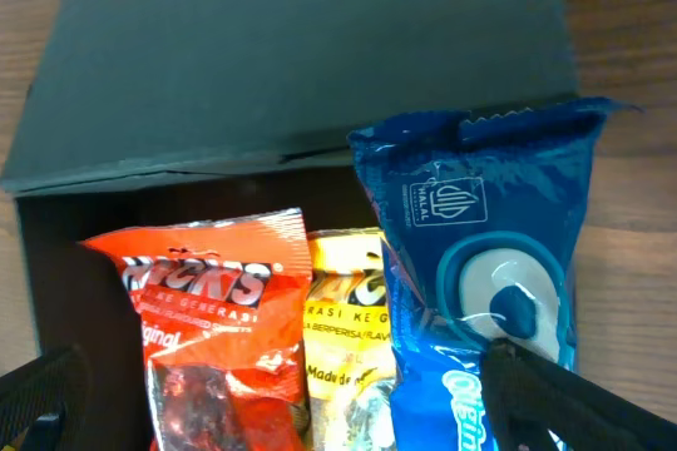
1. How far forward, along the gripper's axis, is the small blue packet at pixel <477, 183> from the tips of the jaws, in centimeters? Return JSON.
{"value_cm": 2.0}
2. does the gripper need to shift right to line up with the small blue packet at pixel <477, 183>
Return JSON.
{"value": true}
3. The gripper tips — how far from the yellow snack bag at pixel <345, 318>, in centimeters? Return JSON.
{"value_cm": 6.0}
